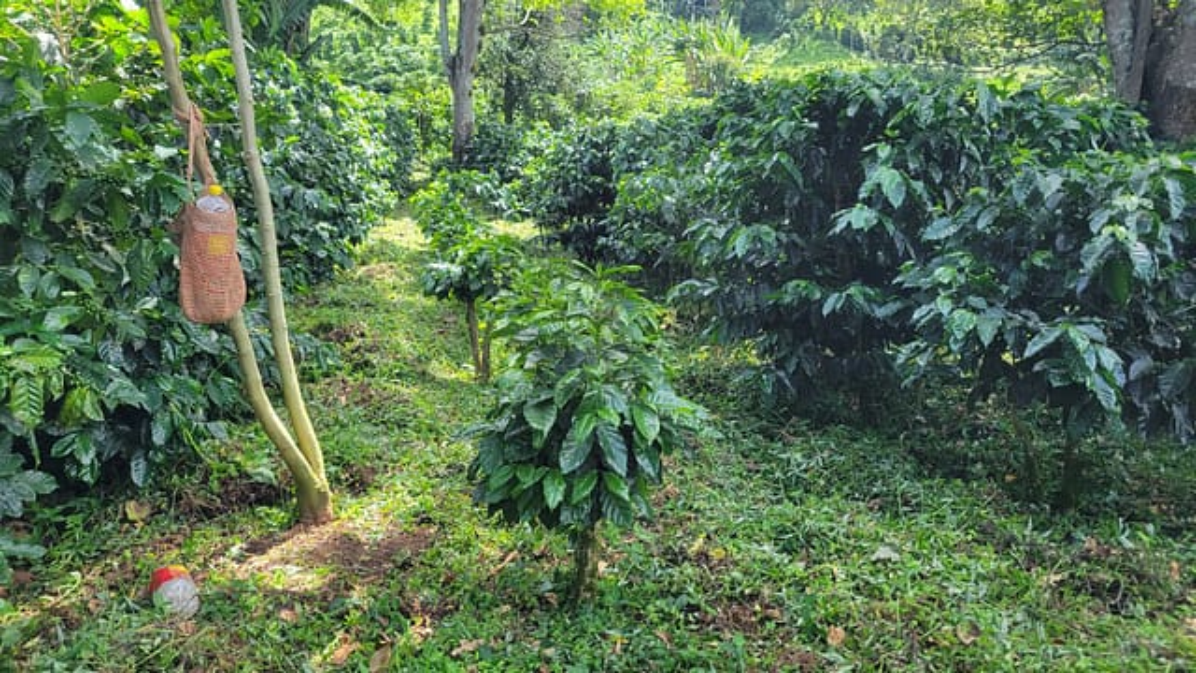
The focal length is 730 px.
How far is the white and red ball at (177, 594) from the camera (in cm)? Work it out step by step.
Opposite edges: (178, 565), (178, 616)
True span ≈ 16.2 cm
Span in the image = 616 - 565 = 51 px
Distance = focal length · true span / span in the image = 730 · 16.2 / 51 = 231.9 cm
